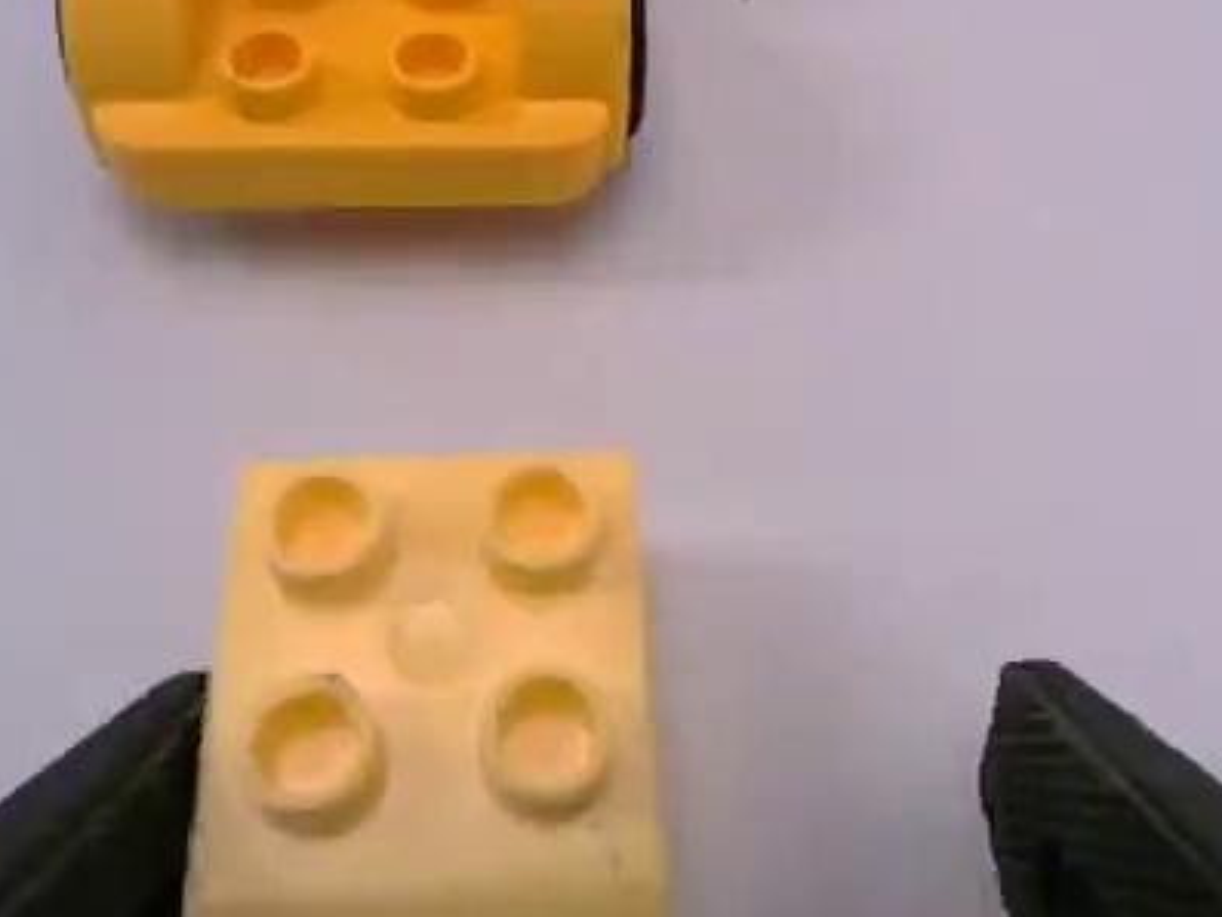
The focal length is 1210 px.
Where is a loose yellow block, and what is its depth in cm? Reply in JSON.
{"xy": [438, 896], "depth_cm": 7.8}
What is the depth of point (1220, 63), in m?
0.162
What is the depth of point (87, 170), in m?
0.140
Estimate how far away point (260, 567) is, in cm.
9.1
